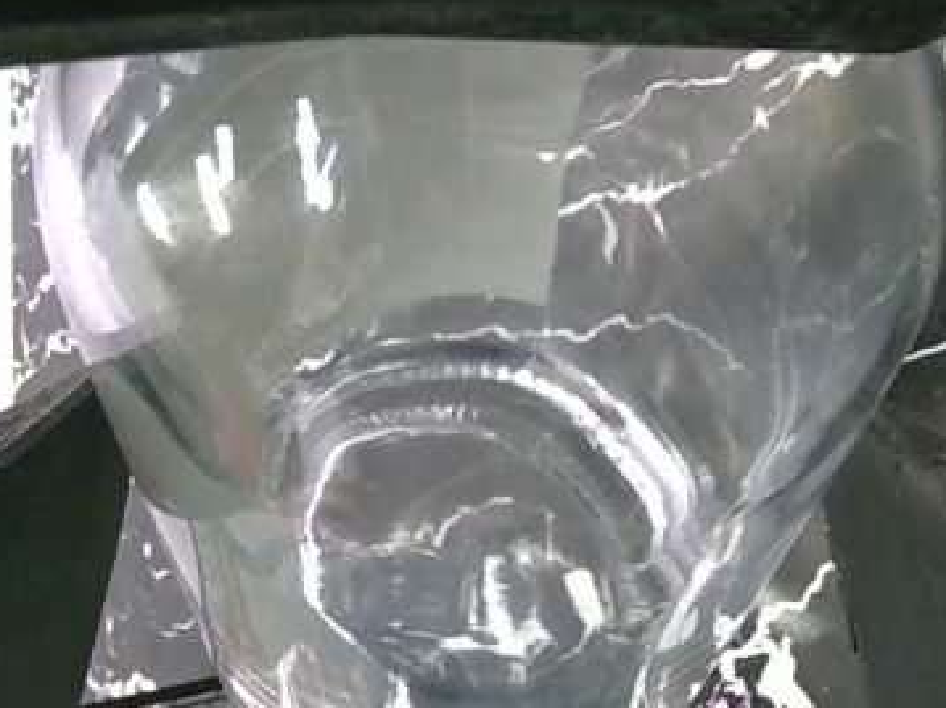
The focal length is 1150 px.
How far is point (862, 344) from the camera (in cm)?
10.8
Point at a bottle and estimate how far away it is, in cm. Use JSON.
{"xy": [495, 289], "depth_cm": 10.0}
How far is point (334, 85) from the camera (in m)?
0.10
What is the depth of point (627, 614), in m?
0.11
